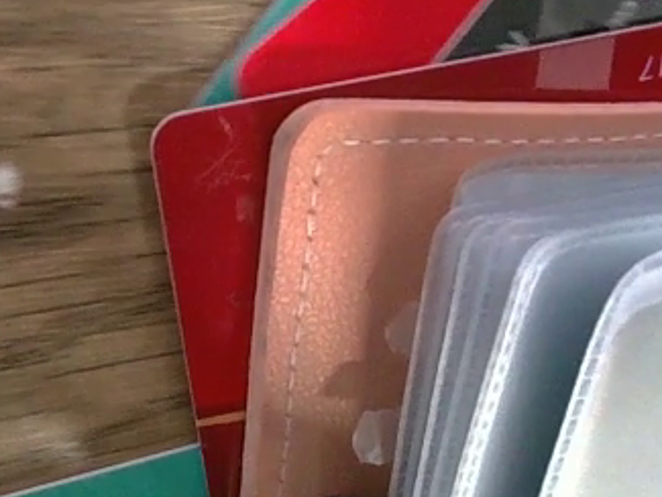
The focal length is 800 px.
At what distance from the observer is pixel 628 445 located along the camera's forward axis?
0.268ft

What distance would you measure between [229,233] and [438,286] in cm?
2.1

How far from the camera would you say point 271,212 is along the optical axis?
75mm

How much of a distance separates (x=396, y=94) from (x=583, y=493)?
0.044 meters

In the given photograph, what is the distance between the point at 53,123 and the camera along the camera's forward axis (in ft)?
0.221

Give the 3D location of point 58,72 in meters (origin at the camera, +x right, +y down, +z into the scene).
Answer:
(-0.023, -0.015, 0.066)

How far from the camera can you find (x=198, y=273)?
0.251 ft

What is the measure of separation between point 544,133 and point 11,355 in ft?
0.187

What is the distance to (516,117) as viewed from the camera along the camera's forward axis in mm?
80

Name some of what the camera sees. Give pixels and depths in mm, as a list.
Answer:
- card holder (308, 377): 81 mm
- red card (196, 255): 76 mm

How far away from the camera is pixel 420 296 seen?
0.082 metres

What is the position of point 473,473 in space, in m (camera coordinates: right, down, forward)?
(0.014, 0.022, 0.077)

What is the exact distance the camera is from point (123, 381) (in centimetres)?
8.1

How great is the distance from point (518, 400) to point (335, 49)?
1.45 inches

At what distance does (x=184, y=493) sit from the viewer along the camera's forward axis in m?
0.090
